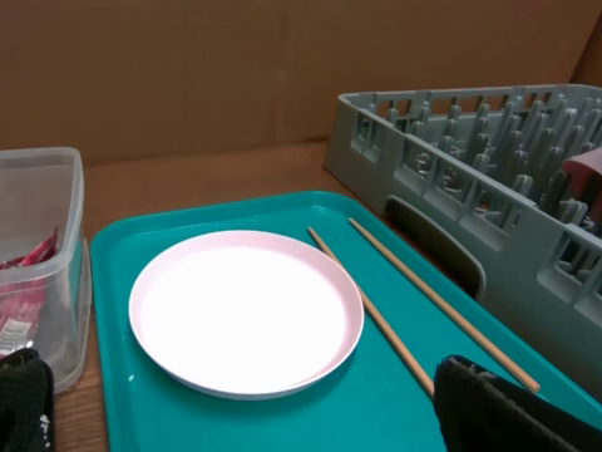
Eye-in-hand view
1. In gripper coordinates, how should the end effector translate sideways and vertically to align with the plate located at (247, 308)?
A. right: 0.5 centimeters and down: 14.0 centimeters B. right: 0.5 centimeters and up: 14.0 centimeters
A. right: 0.5 centimeters and down: 14.0 centimeters
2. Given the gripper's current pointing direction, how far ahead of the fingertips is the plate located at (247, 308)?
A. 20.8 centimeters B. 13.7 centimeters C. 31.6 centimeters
A. 20.8 centimeters
